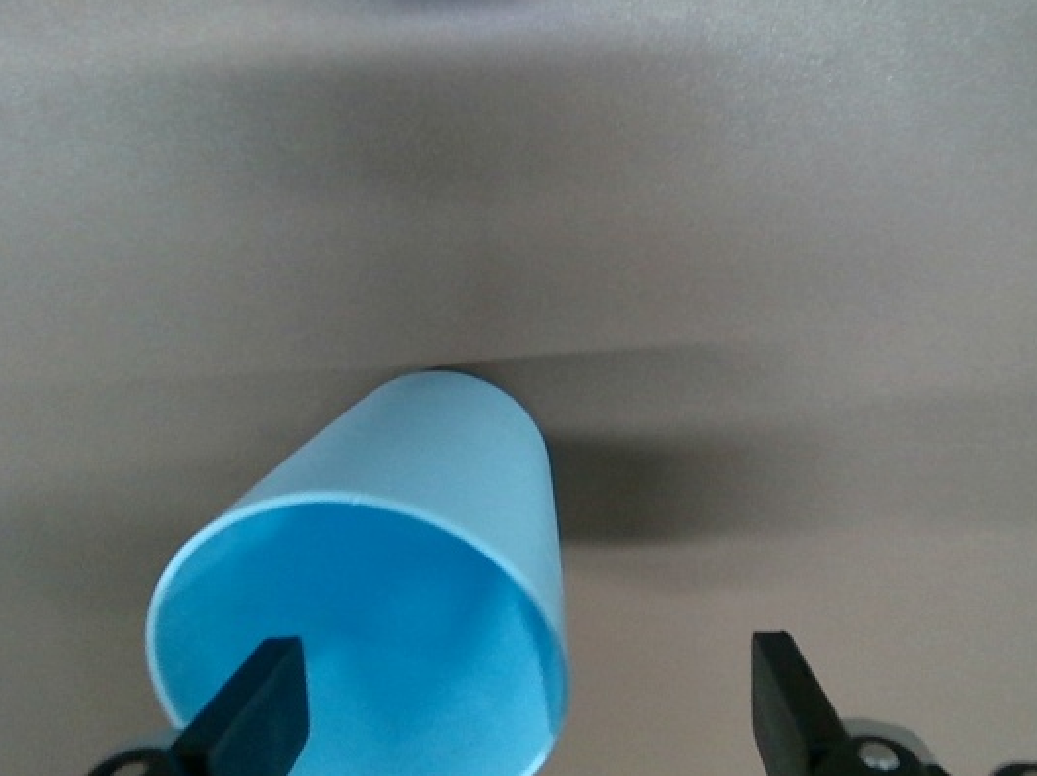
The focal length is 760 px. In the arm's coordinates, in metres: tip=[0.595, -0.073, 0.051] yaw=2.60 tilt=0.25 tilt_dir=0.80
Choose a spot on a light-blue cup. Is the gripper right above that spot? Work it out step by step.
Light-blue cup: at (395, 545)
Spot straight below the gripper: (531, 643)
Error right in the image ≈ -0.043 m
Error up in the image ≈ -0.007 m (measured in the arm's xy plane; from this camera angle, the point appears above the landing spot)
Image right, in the arm's axes = (cos(yaw), sin(yaw)) = (cos(2.60), sin(2.60)) = (-0.857, 0.516)
Image up, in the arm's axes = (-sin(yaw), cos(yaw)) = (-0.516, -0.857)
Move = error right × image right + error up × image up = -0.043 × (-0.857, 0.516) + (-0.007) × (-0.516, -0.857) = (0.040, -0.016) m
Goal = tip + move = (0.595, -0.073) + (0.040, -0.016) = (0.635, -0.089) m
Distance to move = √(0.040² + (-0.016)²) = 0.043 m
Lined up (within 0.02 m)? 0.043 ≥ 0.02, so no
